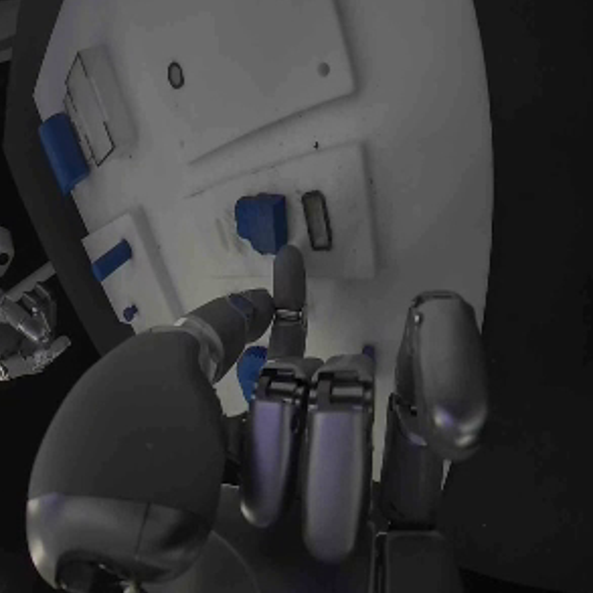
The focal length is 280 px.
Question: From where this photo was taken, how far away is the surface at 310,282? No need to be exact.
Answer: Roughly 160 mm from the viewpoint.

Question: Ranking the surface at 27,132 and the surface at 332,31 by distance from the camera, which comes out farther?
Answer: I think the surface at 27,132.

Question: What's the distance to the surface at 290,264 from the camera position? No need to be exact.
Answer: About 134 mm.

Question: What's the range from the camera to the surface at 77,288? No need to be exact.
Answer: Roughly 420 mm from the viewpoint.

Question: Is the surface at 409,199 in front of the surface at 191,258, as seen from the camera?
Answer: yes

